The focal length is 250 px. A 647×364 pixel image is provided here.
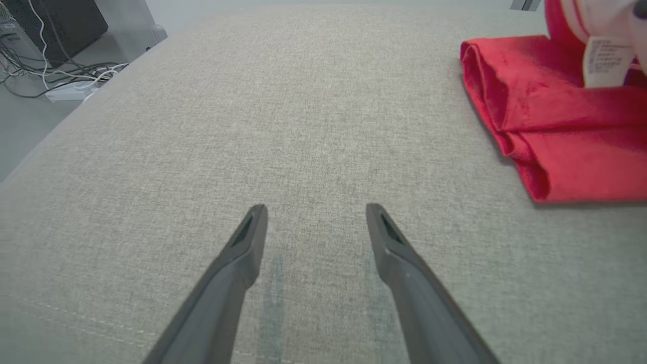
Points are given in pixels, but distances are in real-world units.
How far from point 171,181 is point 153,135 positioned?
2.05 inches

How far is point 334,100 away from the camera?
187 millimetres

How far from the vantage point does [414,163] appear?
15.0cm

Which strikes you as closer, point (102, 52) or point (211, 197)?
point (211, 197)

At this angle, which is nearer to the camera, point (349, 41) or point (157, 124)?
point (157, 124)

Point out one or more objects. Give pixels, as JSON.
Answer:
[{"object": "white label", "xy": [604, 61]}]

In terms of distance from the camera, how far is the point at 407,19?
0.284 meters

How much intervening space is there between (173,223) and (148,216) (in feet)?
0.059

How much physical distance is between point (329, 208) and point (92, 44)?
78.15 inches

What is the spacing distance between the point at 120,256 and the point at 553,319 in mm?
220

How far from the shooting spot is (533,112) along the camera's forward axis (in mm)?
144

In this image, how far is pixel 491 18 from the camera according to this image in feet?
0.925

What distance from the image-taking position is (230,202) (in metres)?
0.144

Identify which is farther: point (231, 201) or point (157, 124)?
point (157, 124)

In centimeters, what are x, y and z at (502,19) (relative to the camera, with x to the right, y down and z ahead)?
(21.3, -20.8, 28.0)

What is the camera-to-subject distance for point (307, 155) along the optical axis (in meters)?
0.158

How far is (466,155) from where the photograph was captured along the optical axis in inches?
5.93

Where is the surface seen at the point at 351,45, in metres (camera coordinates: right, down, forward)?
(0.028, -0.146, 0.240)
